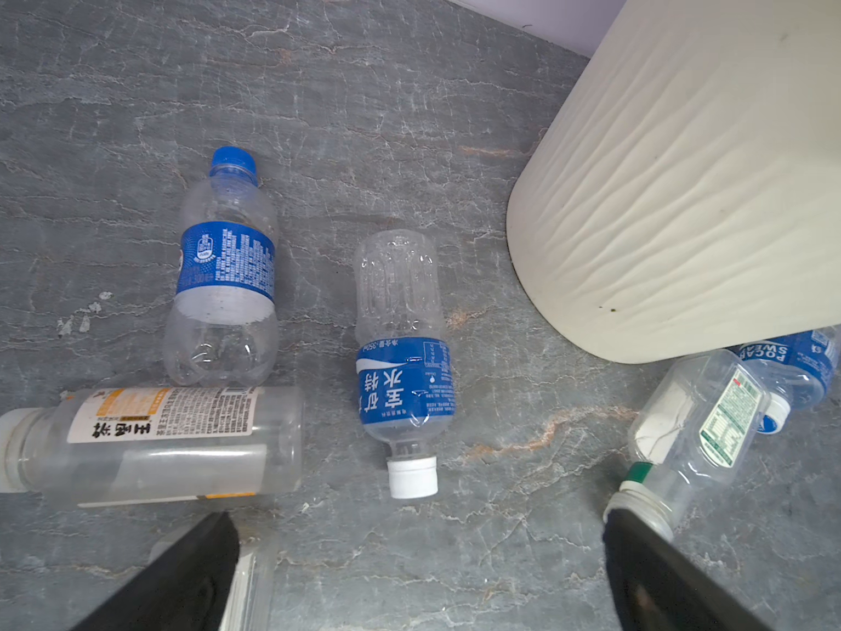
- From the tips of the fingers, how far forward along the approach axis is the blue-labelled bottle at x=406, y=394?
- 11.8 cm forward.
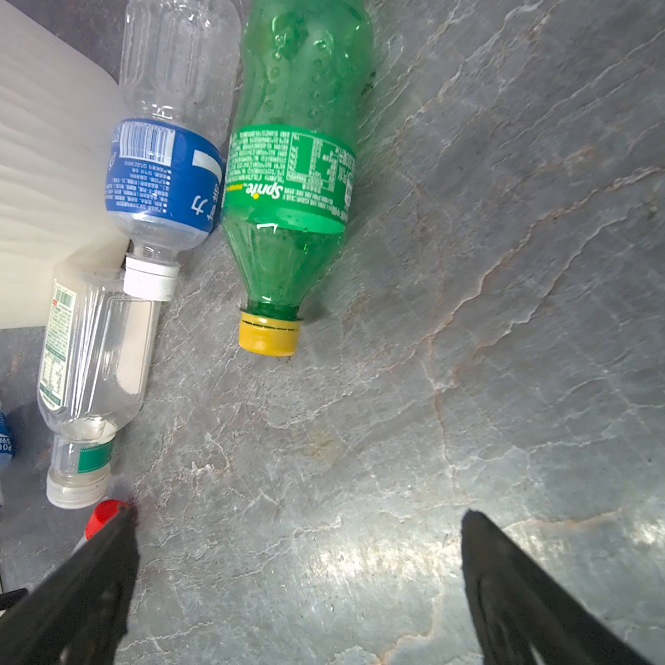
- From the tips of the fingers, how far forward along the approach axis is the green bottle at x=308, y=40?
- 12.9 cm forward.
